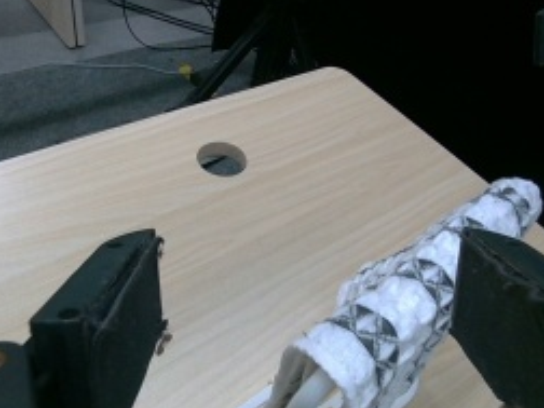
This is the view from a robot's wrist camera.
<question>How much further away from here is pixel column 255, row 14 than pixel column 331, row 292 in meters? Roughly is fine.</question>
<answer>About 1.04 metres</answer>
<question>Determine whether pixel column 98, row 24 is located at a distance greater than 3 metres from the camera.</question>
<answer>No</answer>
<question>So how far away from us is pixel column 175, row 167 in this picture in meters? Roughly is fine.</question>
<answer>About 0.45 metres</answer>
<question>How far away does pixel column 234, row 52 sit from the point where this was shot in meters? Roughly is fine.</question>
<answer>About 1.42 metres</answer>
